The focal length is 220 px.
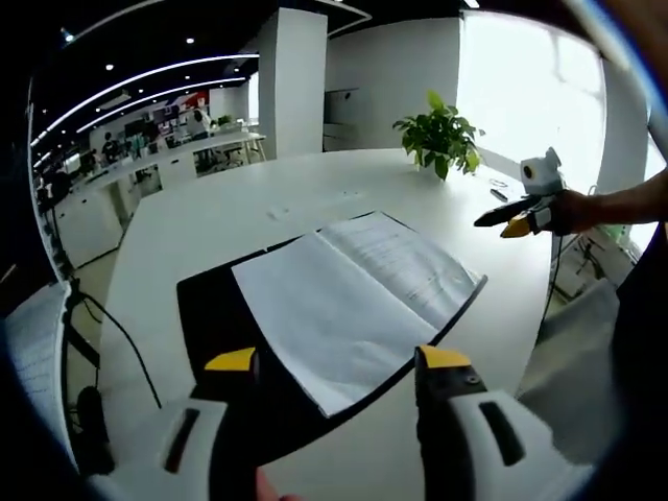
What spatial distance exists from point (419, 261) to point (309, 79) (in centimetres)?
294.9

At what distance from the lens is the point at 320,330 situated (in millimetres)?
270

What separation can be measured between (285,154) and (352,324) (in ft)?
9.388

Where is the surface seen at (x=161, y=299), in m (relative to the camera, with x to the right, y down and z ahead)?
(-0.302, 0.084, 0.282)

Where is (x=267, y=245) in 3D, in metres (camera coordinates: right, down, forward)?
(-0.136, -0.008, 0.419)

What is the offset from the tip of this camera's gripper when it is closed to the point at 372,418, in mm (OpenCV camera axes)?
(33, 119, 65)

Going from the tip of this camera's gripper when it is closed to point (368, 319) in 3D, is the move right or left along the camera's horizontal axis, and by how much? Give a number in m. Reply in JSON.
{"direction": "right", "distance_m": 0.039}

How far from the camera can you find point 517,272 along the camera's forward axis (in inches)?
14.74

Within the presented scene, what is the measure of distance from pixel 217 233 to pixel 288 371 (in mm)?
362

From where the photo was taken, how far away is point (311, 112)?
2548 millimetres

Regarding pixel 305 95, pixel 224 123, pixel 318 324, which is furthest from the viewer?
pixel 224 123

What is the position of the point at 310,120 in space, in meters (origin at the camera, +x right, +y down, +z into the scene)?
(-0.360, -1.759, 2.610)

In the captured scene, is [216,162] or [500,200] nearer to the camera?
[500,200]

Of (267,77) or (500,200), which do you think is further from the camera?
(267,77)

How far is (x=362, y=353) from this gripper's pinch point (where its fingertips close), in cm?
14.5

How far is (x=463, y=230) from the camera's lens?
51.2cm

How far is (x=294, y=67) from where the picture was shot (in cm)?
201.5

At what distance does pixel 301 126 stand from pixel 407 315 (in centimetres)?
294.0

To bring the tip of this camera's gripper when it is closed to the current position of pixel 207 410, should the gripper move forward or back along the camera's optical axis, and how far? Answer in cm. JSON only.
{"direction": "back", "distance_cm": 6.5}

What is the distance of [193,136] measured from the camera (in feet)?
10.647

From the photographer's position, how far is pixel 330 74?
287.2cm

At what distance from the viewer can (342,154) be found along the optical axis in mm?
1135

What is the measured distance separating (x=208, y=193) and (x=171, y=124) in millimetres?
4605

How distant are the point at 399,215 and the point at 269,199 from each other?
362 millimetres

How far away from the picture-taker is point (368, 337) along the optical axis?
260 mm

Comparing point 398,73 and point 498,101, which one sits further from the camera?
point 398,73

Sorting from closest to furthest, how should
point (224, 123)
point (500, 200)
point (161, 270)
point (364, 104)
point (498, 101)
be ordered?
1. point (161, 270)
2. point (500, 200)
3. point (498, 101)
4. point (364, 104)
5. point (224, 123)
